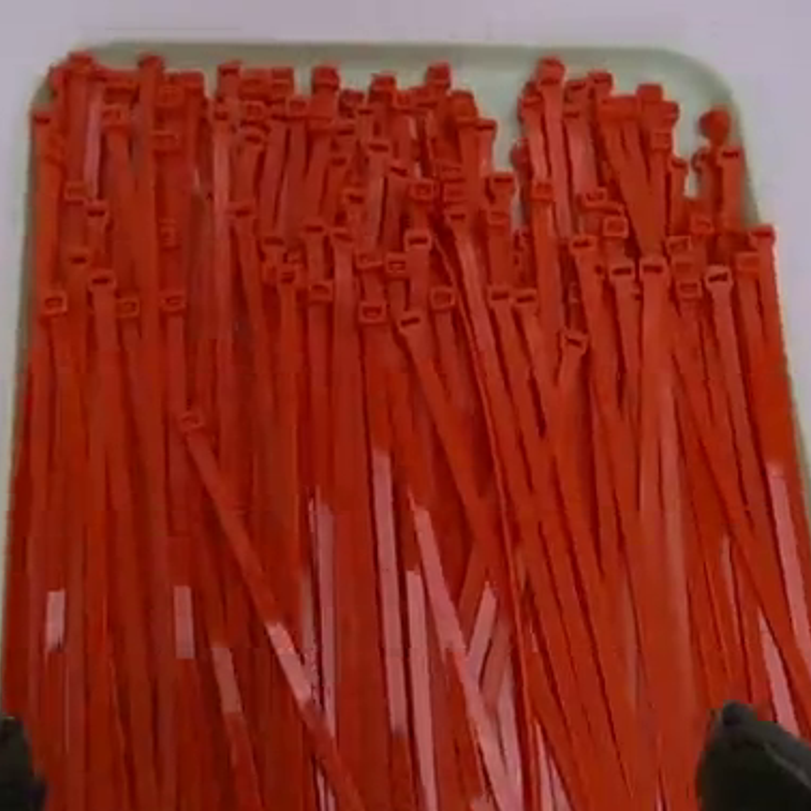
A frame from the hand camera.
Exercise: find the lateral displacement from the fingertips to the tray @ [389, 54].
right: 0.9cm

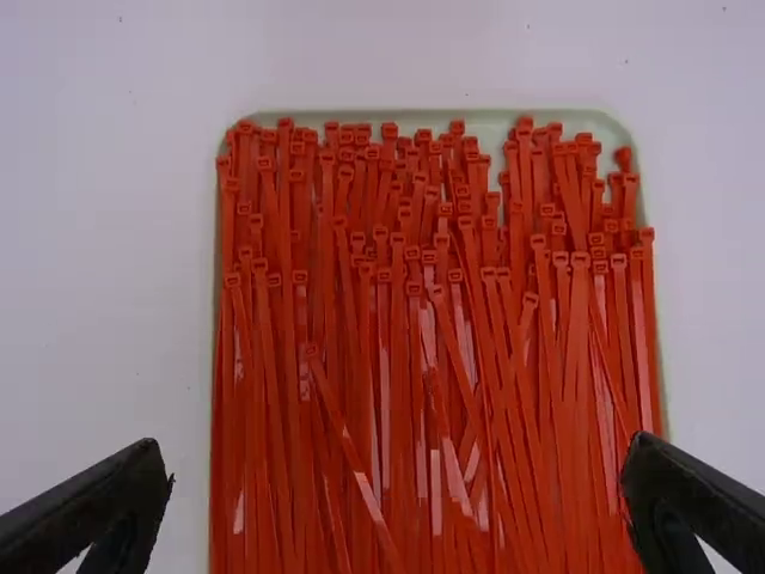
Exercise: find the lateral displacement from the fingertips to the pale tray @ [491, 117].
right: 6.3cm

